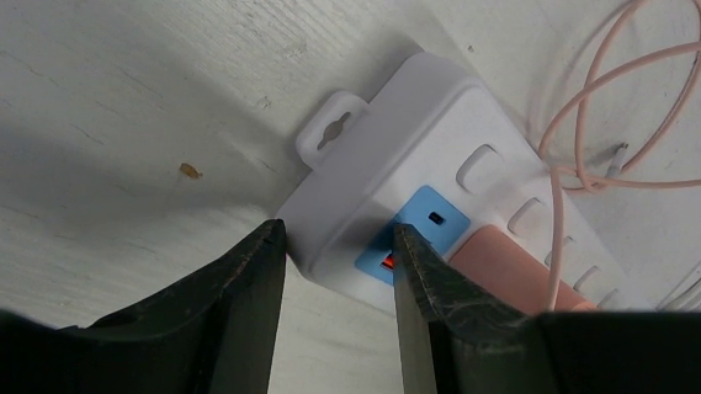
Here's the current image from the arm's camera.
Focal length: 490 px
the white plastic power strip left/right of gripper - Right
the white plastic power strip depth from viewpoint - 0.138 m
